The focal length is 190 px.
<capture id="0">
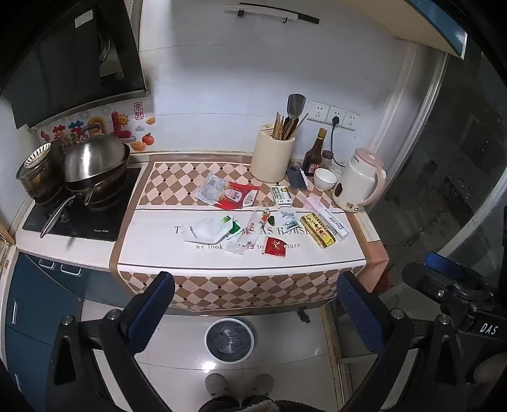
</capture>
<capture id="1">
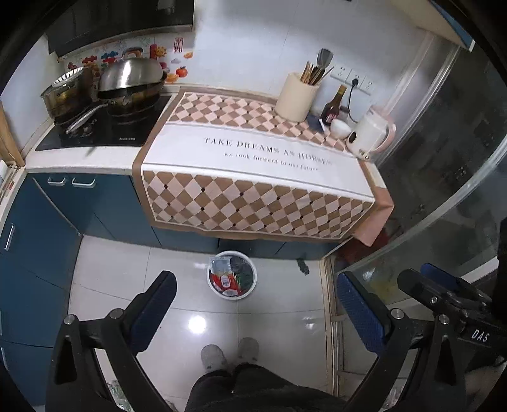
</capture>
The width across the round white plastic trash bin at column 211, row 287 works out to 25.0 cm.
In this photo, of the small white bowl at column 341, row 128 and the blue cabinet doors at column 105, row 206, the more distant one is the small white bowl.
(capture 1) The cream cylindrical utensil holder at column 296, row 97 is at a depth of 70.6 cm.
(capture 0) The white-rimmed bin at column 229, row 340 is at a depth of 97.0 cm.
